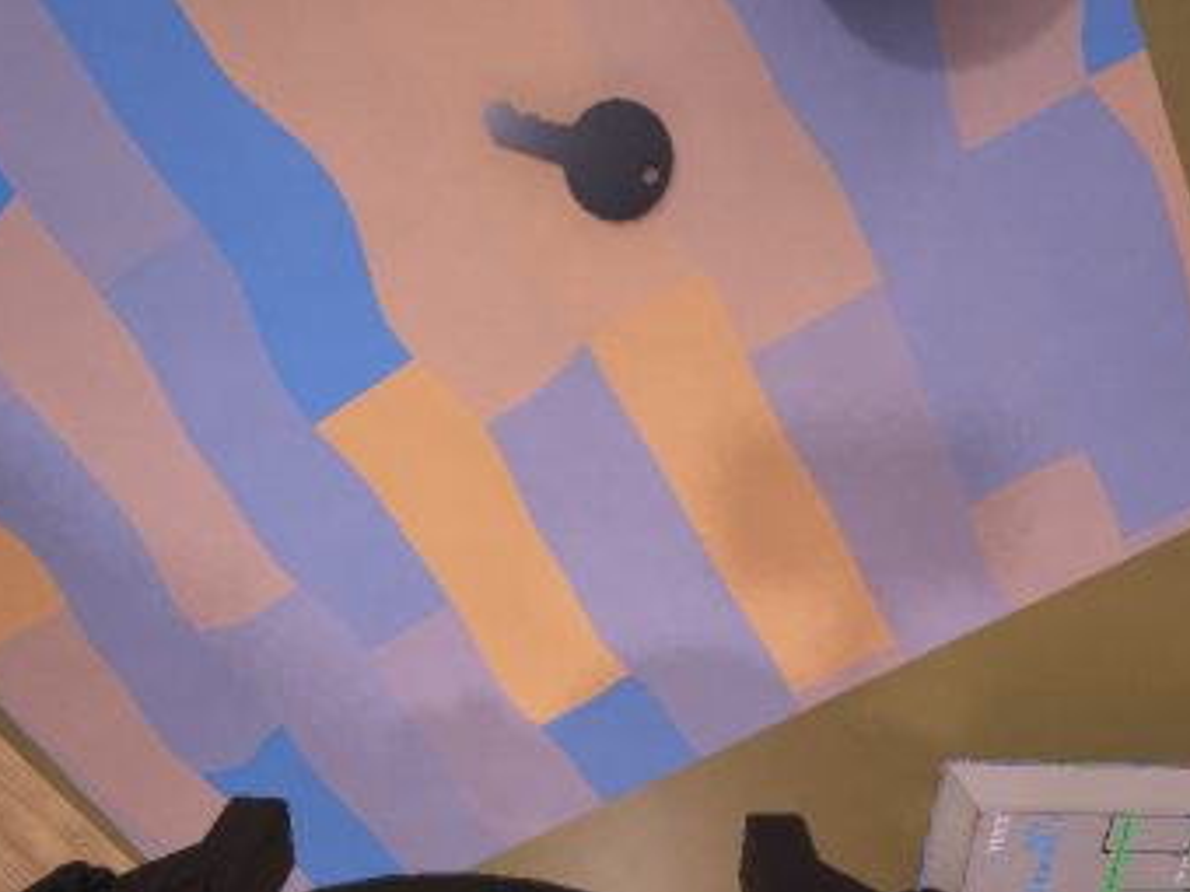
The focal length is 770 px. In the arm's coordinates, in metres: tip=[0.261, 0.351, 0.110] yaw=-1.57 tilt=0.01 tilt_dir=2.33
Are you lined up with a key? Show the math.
Key: pixel (596, 152)
Spot straight below the gripper: (550, 626)
Gap right in the image ≈ 0.008 m
Gap up in the image ≈ 0.111 m
Image right, in the arm's axes = (cos(yaw), sin(yaw)) = (cos(-1.57), sin(-1.57)) = (0.001, -1.000)
Image up, in the arm's axes = (-sin(yaw), cos(yaw)) = (1.000, 0.001)
Move = gap right × image right + gap up × image up = 0.008 × (0.001, -1.000) + 0.111 × (1.000, 0.001) = (0.111, -0.008) m
Target = tip + move = (0.261, 0.351) + (0.111, -0.008) = (0.372, 0.343) m
Distance to move = √(0.111² + (-0.008)²) = 0.111 m
Lined up (within 0.02 m)? 0.111 ≥ 0.02, so no
